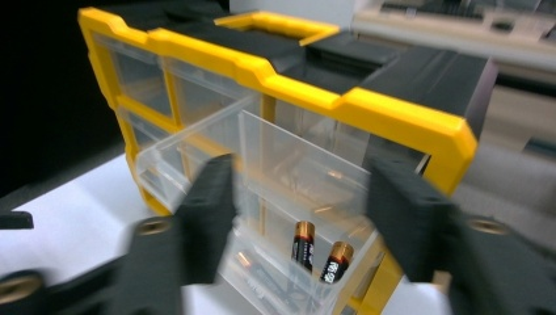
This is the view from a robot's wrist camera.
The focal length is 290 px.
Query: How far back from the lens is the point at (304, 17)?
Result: 1327 mm
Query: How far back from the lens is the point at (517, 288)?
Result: 47 mm
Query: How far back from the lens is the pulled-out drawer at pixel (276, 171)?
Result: 205 mm
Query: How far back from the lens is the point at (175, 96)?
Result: 288 mm
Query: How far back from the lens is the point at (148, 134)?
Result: 347 mm
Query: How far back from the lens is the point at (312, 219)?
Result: 208 mm
